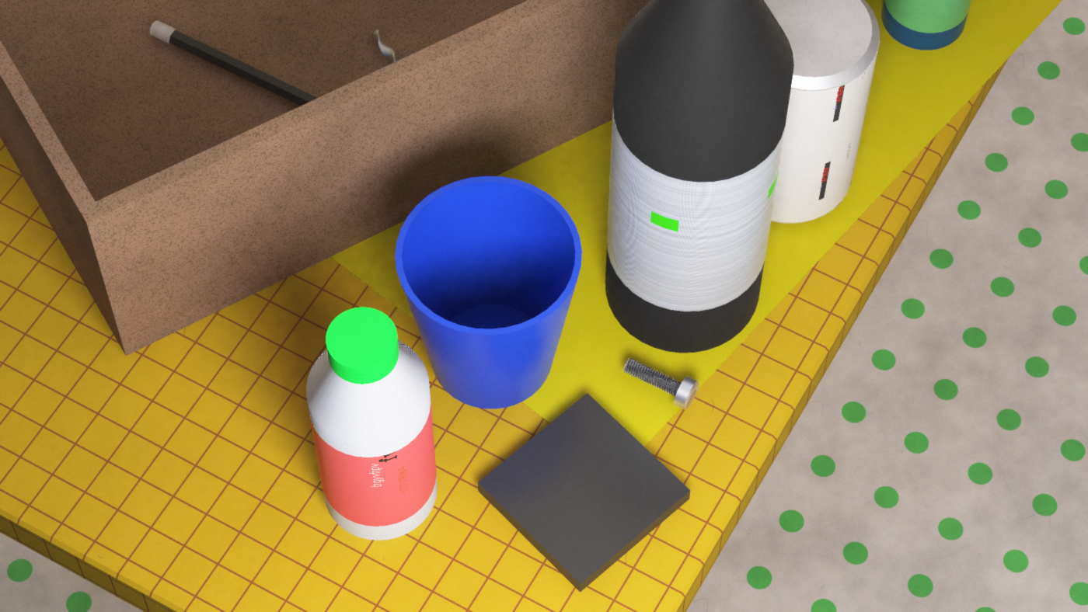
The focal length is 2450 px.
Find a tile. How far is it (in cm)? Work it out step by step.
Position in the image: (584, 492)
Edge pixels: (531, 438), (637, 543)
Size in the image = √((637 − 531)² + (543 − 438)²) = 149 px
Physical size ≈ 7.2 cm
Distance = focal length × physical size ÷ size in the image = 2450 × 7.2 ÷ 149 = 118.4 cm
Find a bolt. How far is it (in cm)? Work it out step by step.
Position in the image: (664, 382)
Edge pixels: (626, 362), (694, 396)
Size in the image = √((694 − 626)² + (396 − 362)²) = 76 px
Physical size ≈ 3.7 cm
Distance = focal length × physical size ÷ size in the image = 2450 × 3.7 ÷ 76 = 119.3 cm
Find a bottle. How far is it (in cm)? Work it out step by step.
Position in the image: (372, 427)
Edge pixels: (313, 429), (431, 417)
Size in the image = √((431 − 313)² + (429 − 417)²) = 119 px
Physical size ≈ 5.1 cm
Distance = focal length × physical size ÷ size in the image = 2450 × 5.1 ÷ 119 = 105.0 cm
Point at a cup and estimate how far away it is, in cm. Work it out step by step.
Position in the image: (489, 283)
Edge pixels: (460, 180), (538, 389)
Size in the image = √((538 − 460)² + (389 − 180)²) = 223 px
Physical size ≈ 10.9 cm
Distance = focal length × physical size ÷ size in the image = 2450 × 10.9 ÷ 223 = 119.8 cm
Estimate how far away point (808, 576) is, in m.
1.913
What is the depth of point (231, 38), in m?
1.275
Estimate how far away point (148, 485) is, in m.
1.147
